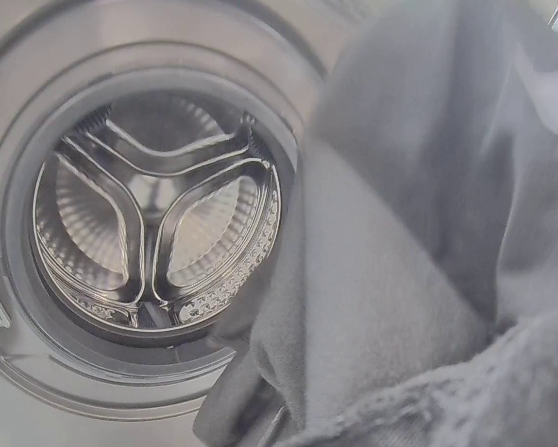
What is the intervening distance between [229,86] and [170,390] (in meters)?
0.342

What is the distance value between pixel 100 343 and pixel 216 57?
0.314 metres

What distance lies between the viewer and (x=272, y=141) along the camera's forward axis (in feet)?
0.844

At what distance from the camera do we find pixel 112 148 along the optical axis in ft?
1.334

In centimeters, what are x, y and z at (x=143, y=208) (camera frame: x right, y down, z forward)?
(-25.4, -3.5, 45.7)

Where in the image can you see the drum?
[155, 221]

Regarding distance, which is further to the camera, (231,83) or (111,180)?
(111,180)

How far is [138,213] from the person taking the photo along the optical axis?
453 millimetres

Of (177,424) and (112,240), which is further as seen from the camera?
(112,240)

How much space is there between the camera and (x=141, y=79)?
0.174 meters

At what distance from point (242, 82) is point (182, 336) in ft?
1.038

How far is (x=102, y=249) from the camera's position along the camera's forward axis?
451 millimetres

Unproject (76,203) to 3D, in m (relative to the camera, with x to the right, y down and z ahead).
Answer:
(-0.374, -0.052, 0.407)

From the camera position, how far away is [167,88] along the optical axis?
0.612ft

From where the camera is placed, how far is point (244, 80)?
0.217 meters

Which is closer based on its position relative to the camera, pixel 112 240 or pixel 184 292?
pixel 112 240

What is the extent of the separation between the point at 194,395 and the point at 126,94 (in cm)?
34.8

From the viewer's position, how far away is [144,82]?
0.579 feet
